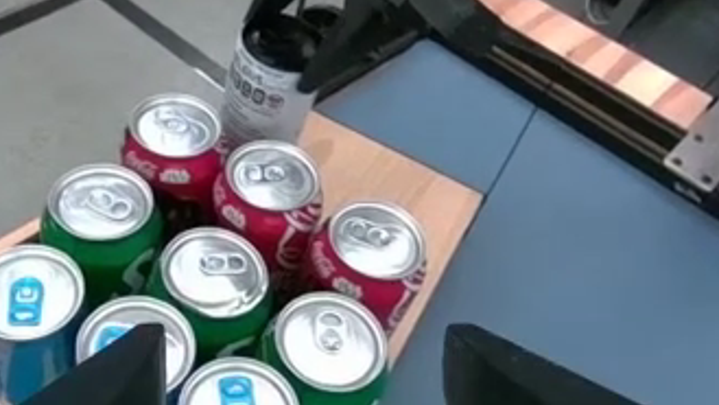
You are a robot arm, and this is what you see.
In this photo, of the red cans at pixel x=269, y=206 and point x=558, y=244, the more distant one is point x=558, y=244.
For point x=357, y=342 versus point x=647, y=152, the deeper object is point x=647, y=152.
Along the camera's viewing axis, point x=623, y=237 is 70 cm out.
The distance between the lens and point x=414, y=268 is 39 cm.
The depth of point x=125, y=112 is 171 cm.
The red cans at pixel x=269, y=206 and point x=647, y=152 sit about 51 cm from each other.
